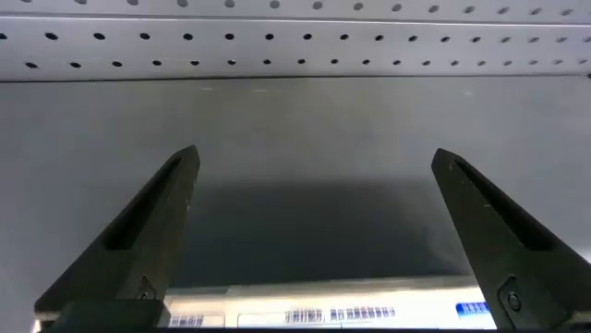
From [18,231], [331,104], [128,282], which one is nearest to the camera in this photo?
[128,282]

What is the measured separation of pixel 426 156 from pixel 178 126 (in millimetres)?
181

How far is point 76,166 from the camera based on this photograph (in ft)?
0.63

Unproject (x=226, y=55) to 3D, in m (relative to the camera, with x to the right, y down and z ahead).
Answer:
(-0.048, -0.083, 0.214)

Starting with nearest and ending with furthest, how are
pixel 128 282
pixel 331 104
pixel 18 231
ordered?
pixel 128 282
pixel 18 231
pixel 331 104

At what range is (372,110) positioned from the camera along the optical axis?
233 millimetres

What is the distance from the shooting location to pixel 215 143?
20.7 cm

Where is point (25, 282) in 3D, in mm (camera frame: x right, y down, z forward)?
(-147, 60, 164)

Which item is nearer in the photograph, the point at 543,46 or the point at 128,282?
the point at 128,282

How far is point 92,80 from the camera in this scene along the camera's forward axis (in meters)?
0.22

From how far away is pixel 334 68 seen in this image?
0.778 ft

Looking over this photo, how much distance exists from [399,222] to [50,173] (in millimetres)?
227

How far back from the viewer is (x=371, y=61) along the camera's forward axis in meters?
0.23

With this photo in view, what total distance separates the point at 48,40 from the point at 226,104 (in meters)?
0.11

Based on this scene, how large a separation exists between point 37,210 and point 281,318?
0.517 ft

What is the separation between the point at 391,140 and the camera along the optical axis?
22.5 centimetres

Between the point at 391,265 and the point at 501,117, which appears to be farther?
the point at 501,117

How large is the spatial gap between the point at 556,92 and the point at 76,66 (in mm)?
392

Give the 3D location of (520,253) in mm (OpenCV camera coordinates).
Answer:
(57, 20, 75)

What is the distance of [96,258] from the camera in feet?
0.24

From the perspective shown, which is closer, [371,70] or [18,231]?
[18,231]

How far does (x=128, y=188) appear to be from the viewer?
0.19 metres

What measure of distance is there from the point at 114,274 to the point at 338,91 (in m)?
0.20
